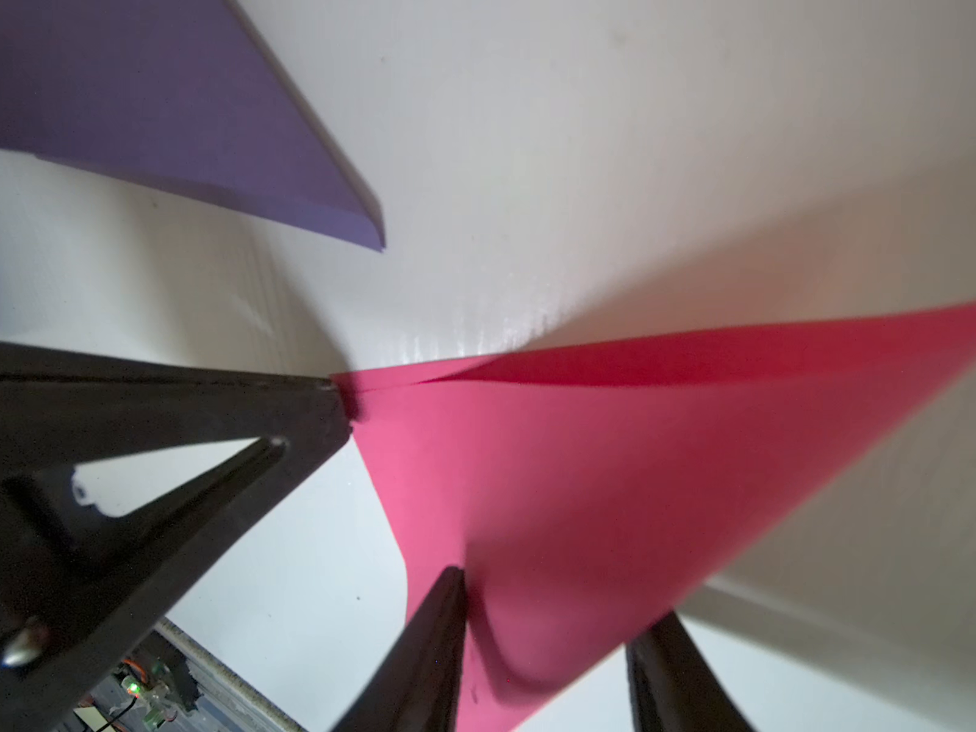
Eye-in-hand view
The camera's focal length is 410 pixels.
Question: what in-plane offset gets the end effector aligned with the paper at 141,93 in the wrist cam view
1: 8 cm right / 10 cm up 2: 8 cm left / 10 cm up 3: 8 cm left / 10 cm down 4: 8 cm right / 10 cm down
Answer: 2

Question: Along the approach axis only, how far from the fingertips to the paper at 141,93?
1: 1 cm 2: 13 cm 3: 6 cm 4: 3 cm
Answer: 4

